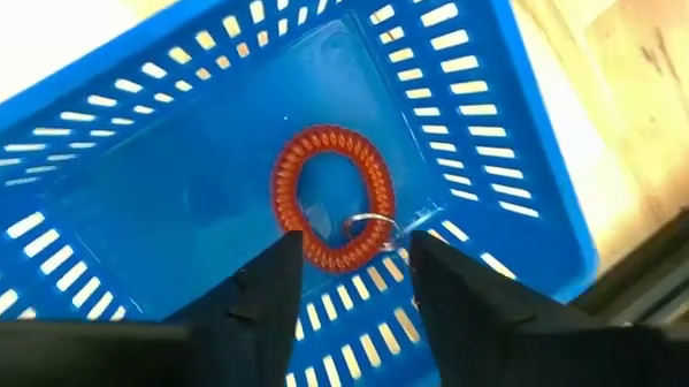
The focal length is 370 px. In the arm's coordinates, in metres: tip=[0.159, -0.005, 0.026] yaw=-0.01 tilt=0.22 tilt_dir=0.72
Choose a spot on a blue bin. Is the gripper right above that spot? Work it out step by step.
Blue bin: at (112, 209)
Spot straight below the gripper: (333, 208)
Error right in the image ≈ -0.081 m
Error up in the image ≈ 0.003 m
Image right, in the arm's axes = (cos(yaw), sin(yaw)) = (cos(-0.01), sin(-0.01)) = (1.000, -0.010)
Image up, in the arm's axes = (-sin(yaw), cos(yaw)) = (0.010, 1.000)
Move = error right × image right + error up × image up = -0.081 × (1.000, -0.010) + 0.003 × (0.010, 1.000) = (-0.081, 0.004) m
Goal = tip + move = (0.159, -0.005) + (-0.081, 0.004) = (0.078, -0.001) m
Length of the move = √((-0.081)² + 0.004²) = 0.081 m
Lined up (within 0.02 m)? 0.081 ≥ 0.02, so no
